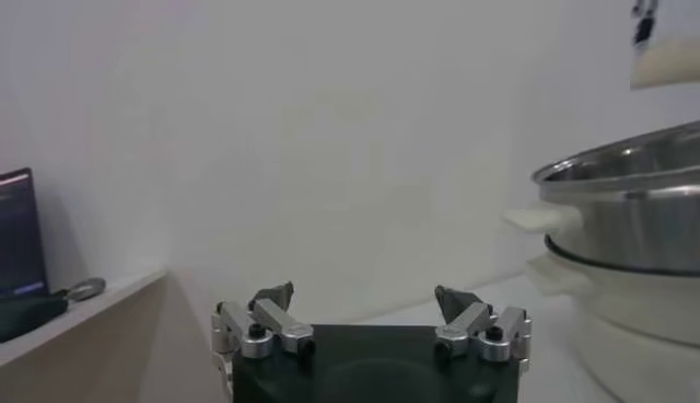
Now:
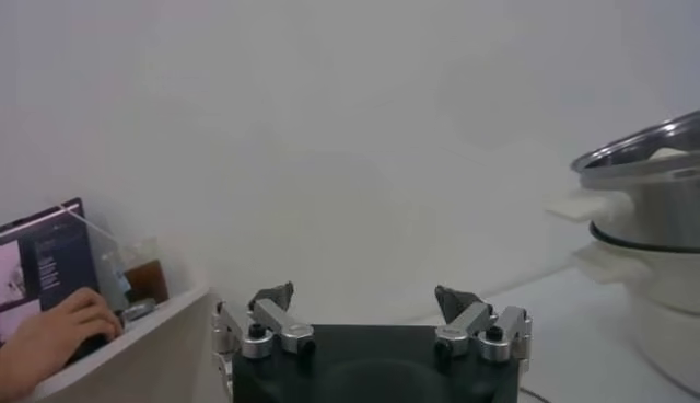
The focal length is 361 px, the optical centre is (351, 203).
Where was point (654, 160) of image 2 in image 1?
[608, 179]
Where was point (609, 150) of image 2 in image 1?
[570, 163]
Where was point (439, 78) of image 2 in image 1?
[416, 77]
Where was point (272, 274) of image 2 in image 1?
[233, 262]
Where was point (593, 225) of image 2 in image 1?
[548, 237]
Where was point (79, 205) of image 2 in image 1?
[28, 176]
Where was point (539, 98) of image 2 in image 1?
[512, 106]
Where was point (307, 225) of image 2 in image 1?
[272, 214]
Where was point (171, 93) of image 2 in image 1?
[137, 66]
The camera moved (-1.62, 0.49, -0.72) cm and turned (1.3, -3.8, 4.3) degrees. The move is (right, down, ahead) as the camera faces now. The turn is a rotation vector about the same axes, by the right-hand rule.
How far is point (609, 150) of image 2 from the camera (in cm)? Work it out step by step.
Match in image 1: (570, 163)
Lens distortion: small
Without the rotation = (570, 163) rotated by (-1.3, 3.8, -4.3) degrees = (600, 152)
Shift in x = 600 - 609 = -9 px, too small to triangulate
Estimated depth ~ 41.4 cm
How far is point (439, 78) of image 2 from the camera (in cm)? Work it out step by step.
Match in image 1: (416, 77)
Lens distortion: small
Without the rotation = (416, 77) rotated by (-1.3, 3.8, -4.3) degrees = (431, 79)
Shift in x = 431 - 439 = -8 px, too small to triangulate
Estimated depth ~ 65.0 cm
